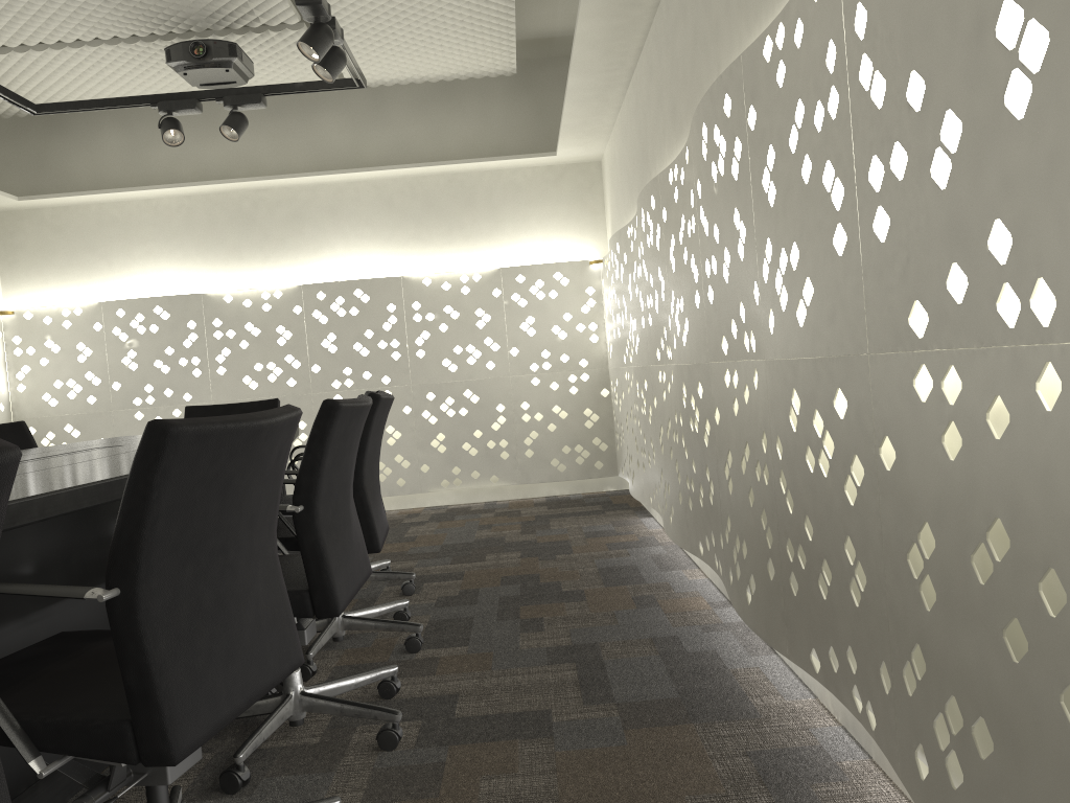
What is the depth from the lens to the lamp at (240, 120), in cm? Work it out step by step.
Edges: (236, 94), (236, 141)
Physical size across the line of sight ≈ 20.3 cm
Size in pixels = 141 − 94 = 47 px
Focal length ≈ 930 px
Depth = focal length × physical size / size in pixels = 930 × 20.3 / 47 = 401.7 cm
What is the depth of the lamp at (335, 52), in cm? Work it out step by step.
Edges: (341, 26), (323, 81)
Physical size across the line of sight ≈ 20.6 cm
Size in pixels = √((341 − 323)² + (81 − 26)²) = 58 px
Depth = focal length × physical size / size in pixels = 930 × 20.6 / 58 = 330.3 cm
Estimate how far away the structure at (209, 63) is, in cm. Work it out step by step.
Edges: (166, 64), (250, 59)
Physical size across the line of sight ≈ 39.2 cm
Size in pixels = √((250 − 166)² + (64 − 59)²) = 84 px
Depth = focal length × physical size / size in pixels = 930 × 39.2 / 84 = 434.0 cm
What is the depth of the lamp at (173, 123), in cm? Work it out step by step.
Edges: (179, 99), (178, 146)
Physical size across the line of sight ≈ 20.0 cm
Size in pixels = √((179 − 178)² + (146 − 99)²) = 47 px
Depth = focal length × physical size / size in pixels = 930 × 20.0 / 47 = 395.7 cm
